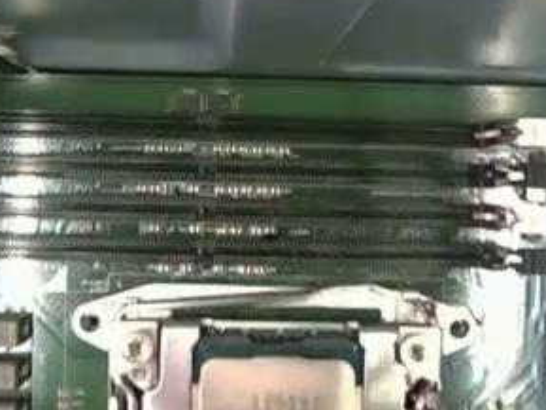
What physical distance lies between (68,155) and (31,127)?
0.012 meters

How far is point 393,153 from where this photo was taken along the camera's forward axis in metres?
0.192

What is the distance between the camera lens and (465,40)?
154 millimetres

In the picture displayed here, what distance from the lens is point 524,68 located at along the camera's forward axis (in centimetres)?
18.5

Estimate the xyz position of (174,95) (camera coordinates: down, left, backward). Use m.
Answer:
(-0.028, 0.025, -0.188)

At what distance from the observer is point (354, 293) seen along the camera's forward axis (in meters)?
0.192

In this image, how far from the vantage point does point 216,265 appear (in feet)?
0.623

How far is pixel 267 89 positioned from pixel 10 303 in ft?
0.277

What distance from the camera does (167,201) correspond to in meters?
0.188

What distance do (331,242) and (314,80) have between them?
4.1 cm

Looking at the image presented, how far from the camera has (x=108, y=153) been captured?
7.35 inches

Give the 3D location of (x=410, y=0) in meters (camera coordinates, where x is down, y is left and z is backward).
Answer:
(-0.034, -0.023, -0.124)

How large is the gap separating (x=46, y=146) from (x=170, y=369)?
0.064m

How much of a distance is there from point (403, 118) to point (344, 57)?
0.029m

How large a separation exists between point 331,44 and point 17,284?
9.8 cm

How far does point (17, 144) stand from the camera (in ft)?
0.605

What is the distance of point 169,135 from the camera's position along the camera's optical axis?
18.8 cm

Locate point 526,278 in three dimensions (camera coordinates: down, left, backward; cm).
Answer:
(1.9, -6.5, -19.7)

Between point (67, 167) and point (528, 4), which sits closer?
point (528, 4)

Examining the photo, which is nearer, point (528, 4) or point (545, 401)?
point (528, 4)
